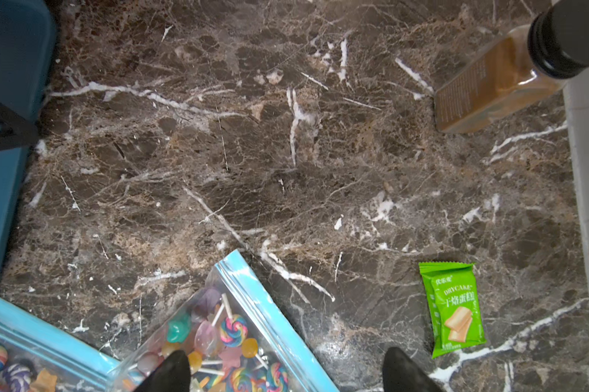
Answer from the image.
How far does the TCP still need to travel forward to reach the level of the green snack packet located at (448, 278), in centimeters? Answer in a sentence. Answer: The green snack packet located at (448, 278) lies ahead of the gripper tips, along the gripper axis, by 12 cm.
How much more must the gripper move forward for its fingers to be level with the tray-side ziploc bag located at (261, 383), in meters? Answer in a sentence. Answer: The approach-axis offset between the TCP and the tray-side ziploc bag located at (261, 383) is 0.07 m.
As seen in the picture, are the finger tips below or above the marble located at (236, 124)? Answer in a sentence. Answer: In the picture, the finger tips are below the marble located at (236, 124).
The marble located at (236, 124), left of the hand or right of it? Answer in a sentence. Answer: To center on the marble located at (236, 124), the arm must translate left.
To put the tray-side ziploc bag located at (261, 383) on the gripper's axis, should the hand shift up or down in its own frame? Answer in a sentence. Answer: In the gripper frame, pointing straight at the tray-side ziploc bag located at (261, 383) requires the gripper to move down.
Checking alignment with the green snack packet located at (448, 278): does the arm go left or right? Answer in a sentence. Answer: From the hand's current position, the green snack packet located at (448, 278) is to the right.
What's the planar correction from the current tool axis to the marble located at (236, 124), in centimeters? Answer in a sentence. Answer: Aligning the claw with the marble located at (236, 124) in gripper coordinates takes 5 cm to the left and 6 cm up.
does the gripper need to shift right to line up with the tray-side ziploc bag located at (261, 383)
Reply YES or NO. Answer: NO
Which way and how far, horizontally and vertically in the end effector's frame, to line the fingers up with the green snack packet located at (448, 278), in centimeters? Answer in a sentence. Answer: The alignment correction needed for the green snack packet located at (448, 278) in the gripper frame is 15 cm to the right and 6 cm down.
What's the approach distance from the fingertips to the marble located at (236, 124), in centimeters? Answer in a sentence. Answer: The approach-axis offset between the TCP and the marble located at (236, 124) is 19 cm.
